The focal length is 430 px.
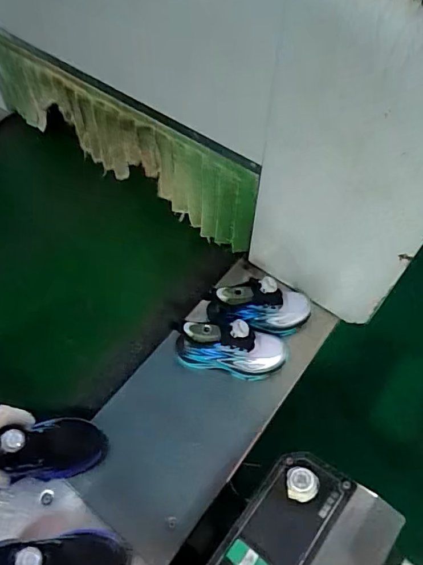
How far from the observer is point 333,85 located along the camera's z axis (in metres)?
0.537

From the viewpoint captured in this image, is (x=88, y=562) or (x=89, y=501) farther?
(x=89, y=501)

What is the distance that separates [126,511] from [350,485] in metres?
0.343

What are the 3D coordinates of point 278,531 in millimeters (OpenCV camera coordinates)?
(80, 297, 513)

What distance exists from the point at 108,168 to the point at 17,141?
1.126 feet

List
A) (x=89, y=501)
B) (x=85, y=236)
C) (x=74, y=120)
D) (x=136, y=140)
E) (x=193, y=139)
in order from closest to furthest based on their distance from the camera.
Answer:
(x=89, y=501) → (x=193, y=139) → (x=136, y=140) → (x=74, y=120) → (x=85, y=236)

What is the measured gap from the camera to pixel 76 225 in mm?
1104

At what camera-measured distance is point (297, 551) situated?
0.493 metres

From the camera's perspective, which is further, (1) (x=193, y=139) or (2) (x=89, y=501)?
(1) (x=193, y=139)

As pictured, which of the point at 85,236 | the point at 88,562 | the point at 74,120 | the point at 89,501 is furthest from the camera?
the point at 85,236

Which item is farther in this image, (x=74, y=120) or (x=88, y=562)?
(x=74, y=120)

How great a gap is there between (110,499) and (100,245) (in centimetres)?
62.3

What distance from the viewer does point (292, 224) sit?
0.744 m

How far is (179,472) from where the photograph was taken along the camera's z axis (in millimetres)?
695

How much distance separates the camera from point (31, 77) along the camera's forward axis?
0.975m

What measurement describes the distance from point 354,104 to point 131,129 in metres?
0.473

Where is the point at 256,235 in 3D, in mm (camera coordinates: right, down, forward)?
(86, -89, 814)

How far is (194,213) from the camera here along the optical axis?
35.88 inches

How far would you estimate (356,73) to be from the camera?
1.661ft

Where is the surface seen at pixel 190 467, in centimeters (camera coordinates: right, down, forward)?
(-3.4, 30.1, 69.8)

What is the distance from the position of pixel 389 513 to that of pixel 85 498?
43.9cm

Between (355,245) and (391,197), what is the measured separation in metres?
0.125

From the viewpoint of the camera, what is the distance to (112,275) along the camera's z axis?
1.104m
